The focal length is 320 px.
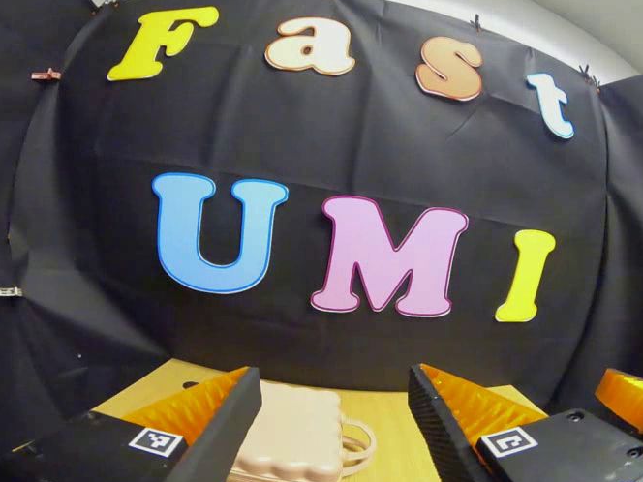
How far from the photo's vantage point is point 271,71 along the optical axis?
66.2 cm

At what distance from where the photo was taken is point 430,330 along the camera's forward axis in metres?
0.73

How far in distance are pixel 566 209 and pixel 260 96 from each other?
913 millimetres

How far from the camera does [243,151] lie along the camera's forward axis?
674 mm

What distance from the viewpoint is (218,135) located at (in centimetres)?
66.5

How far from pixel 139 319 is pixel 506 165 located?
1104mm

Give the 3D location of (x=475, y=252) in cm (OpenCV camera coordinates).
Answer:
(38.5, 3.5, 70.7)

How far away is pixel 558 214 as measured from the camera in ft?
2.28

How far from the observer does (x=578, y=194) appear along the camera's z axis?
2.265 ft

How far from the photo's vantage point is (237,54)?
0.65 m

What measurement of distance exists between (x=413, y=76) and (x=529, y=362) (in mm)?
1006

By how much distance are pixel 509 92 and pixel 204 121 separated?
2.737 ft

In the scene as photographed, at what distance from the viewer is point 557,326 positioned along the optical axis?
72.4 cm

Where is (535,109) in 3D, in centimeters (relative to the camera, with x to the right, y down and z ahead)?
(62.7, -43.2, 67.1)

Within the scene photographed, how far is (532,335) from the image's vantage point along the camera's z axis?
0.73 metres

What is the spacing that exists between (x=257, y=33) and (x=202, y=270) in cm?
71.8

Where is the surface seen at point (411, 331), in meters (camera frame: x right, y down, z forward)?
(0.223, 0.261, 0.728)

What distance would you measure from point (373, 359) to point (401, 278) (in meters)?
0.26
